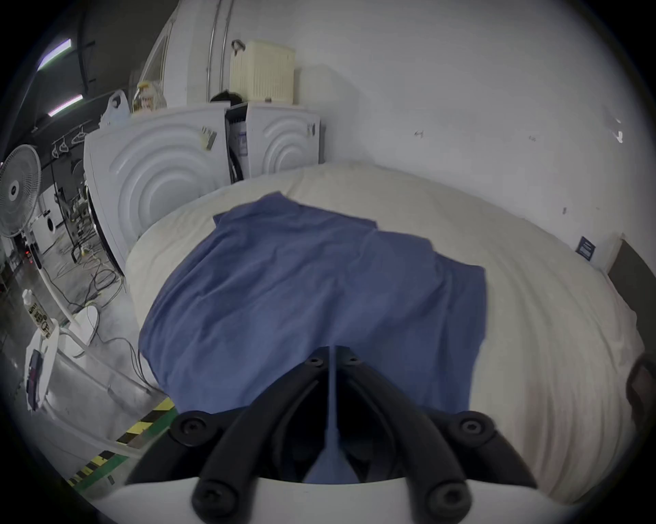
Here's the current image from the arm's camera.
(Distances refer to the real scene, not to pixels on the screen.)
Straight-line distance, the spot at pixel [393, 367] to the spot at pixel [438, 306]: 92 mm.
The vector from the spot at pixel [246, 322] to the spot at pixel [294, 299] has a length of 60 mm.
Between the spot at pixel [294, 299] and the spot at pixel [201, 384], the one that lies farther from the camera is the spot at pixel [294, 299].
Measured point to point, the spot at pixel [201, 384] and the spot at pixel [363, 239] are 280 mm apart.
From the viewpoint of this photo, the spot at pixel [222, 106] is 520 mm away.
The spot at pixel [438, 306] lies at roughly 193 mm from the camera.
